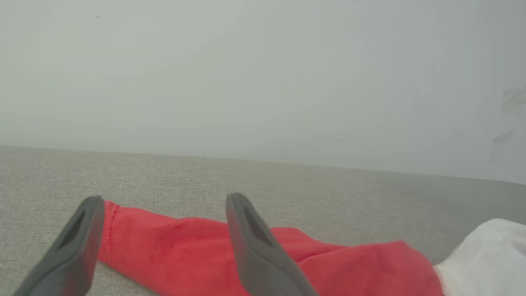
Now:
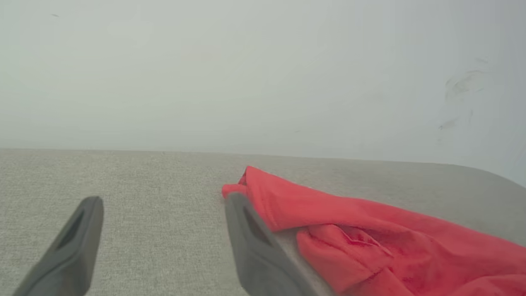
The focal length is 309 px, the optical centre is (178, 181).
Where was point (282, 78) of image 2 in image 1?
[326, 84]
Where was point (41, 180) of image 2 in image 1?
[84, 183]
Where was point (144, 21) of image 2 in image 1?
[187, 23]
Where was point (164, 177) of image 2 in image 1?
[207, 184]
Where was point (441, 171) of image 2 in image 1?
[498, 189]
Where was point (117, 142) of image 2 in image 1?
[152, 145]
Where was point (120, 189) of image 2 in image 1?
[163, 195]
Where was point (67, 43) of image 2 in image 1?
[108, 44]
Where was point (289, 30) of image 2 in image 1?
[337, 34]
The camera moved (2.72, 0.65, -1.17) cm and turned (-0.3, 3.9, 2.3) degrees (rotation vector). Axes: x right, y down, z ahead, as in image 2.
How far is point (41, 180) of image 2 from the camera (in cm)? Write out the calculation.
Same point in image 1: (84, 183)
Lens distortion: small
Corrected for the turn = (84, 183) rotated by (0.3, -3.9, -2.3) degrees = (61, 186)
Disparity in x = 61 - 41 = 20 px
Pixels from centre = 61 - 178 = -117 px
Depth = (focal length * move right - pixels from centre * move ahead) / disparity = (309 * 2.72 - (-117) * (-1.17)) / 20 = (840.48 - 136.89) / 20 = 703.59 / 20 = 35.2 cm
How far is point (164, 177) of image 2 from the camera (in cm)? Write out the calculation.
Same point in image 1: (207, 184)
Lens distortion: small
Corrected for the turn = (207, 184) rotated by (0.3, -3.9, -2.3) degrees = (186, 182)
Disparity in x = 186 - 164 = 22 px
Pixels from centre = 186 - 178 = 8 px
Depth = (focal length * move right - pixels from centre * move ahead) / disparity = (309 * 2.72 - 8 * (-1.17)) / 22 = (840.48 - (-9.36)) / 22 = 849.84 / 22 = 38.6 cm
